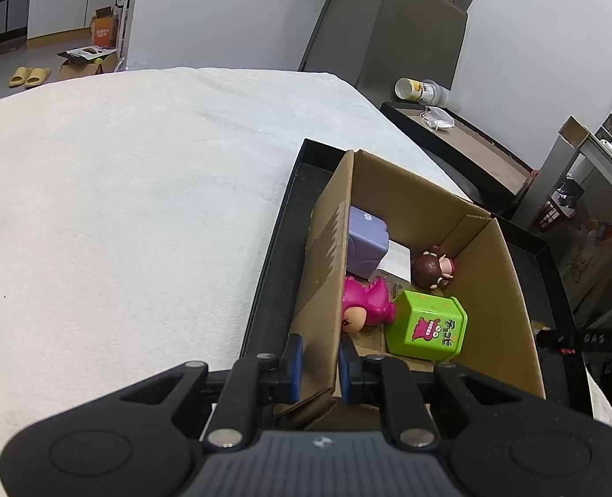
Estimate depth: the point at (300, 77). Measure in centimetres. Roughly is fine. Approximately 63 cm.
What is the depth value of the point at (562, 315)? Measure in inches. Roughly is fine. Approximately 14 in.
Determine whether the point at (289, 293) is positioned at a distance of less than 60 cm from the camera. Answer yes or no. Yes.
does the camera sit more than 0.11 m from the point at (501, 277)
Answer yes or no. Yes.
